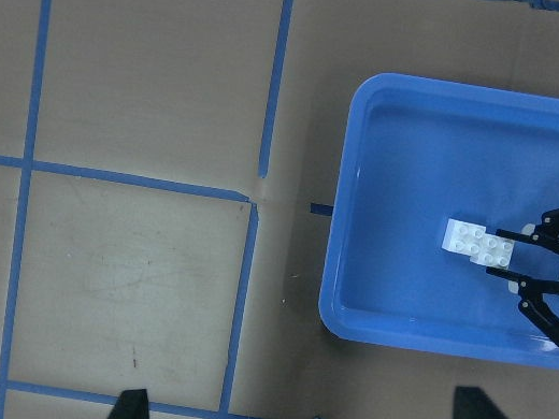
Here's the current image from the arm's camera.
Q1. How far does the camera sit from the surface at (532, 230)? In centimeters, please. Answer in JSON.
A1. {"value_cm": 50.3}

Q2. Camera-to-tray located at (348, 309) range? In centimeters, please. Answer in JSON.
A2. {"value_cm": 52.5}

Q3. Depth of the surface at (48, 279) from the viewer? In centimeters, please. Answer in JSON.
A3. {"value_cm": 51.9}

Q4. What's the z-distance of the surface at (440, 107) from the camera? In centimeters, please. Answer in JSON.
A4. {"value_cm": 50.8}

Q5. How far is the surface at (304, 189) from where the picture was taken? In centimeters, please. Answer in JSON.
A5. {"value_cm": 51.7}

